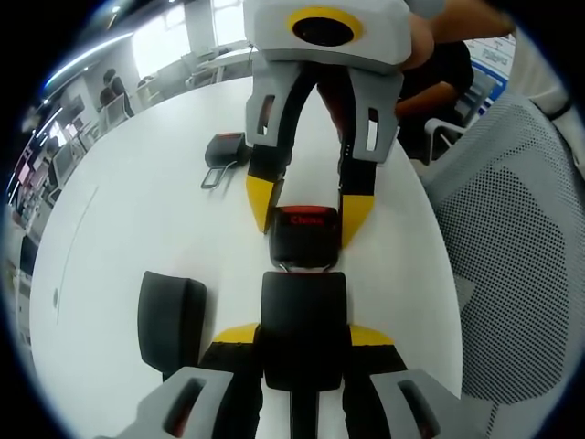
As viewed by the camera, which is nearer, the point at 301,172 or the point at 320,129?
the point at 301,172

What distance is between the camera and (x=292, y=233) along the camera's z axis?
5.29 inches

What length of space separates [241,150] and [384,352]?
22.0 cm

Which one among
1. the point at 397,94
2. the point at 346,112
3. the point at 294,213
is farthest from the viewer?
the point at 294,213

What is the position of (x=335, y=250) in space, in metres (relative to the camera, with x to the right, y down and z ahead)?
(0.024, 0.011, 0.136)

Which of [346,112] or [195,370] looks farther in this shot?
[346,112]

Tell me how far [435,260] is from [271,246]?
5.79 inches

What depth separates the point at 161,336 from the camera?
9.3 centimetres

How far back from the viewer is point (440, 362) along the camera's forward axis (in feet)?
0.34

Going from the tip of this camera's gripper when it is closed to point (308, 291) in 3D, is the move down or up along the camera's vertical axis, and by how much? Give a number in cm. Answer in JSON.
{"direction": "up", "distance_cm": 2.7}

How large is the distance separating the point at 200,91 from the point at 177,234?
53.0 cm

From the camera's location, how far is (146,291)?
0.11 metres

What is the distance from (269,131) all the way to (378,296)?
142mm

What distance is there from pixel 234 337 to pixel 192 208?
14.5 cm

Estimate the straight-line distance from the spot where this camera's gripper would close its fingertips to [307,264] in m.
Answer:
0.04

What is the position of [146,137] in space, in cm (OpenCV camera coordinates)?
(-33.7, -21.2, 28.5)

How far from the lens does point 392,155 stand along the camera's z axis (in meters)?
0.22

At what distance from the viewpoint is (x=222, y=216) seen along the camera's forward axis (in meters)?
0.17

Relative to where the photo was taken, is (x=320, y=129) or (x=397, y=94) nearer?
(x=397, y=94)

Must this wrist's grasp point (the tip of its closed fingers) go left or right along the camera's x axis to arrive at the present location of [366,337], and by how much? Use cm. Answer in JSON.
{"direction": "right", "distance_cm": 3.0}

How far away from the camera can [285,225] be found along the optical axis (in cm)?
13.6

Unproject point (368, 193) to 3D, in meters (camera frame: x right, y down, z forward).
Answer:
(0.045, -0.027, 0.121)

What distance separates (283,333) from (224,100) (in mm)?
455

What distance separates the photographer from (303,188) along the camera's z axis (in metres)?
0.19

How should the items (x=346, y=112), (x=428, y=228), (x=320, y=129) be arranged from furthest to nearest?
1. (x=320, y=129)
2. (x=428, y=228)
3. (x=346, y=112)

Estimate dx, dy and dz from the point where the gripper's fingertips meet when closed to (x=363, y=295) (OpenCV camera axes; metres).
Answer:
(0.044, -0.012, 0.021)

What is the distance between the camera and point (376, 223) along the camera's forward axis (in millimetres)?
168
